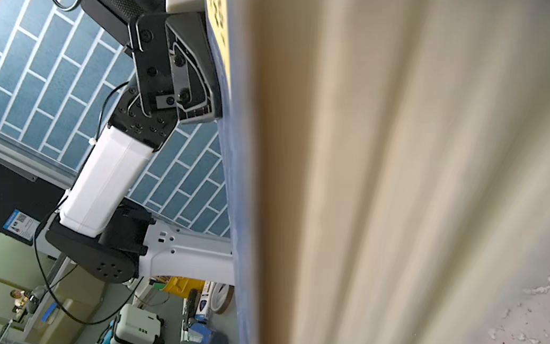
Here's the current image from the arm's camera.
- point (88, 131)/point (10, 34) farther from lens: point (88, 131)
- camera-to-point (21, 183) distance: 0.799 metres
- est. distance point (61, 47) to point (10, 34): 0.085 metres
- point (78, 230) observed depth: 0.407 metres
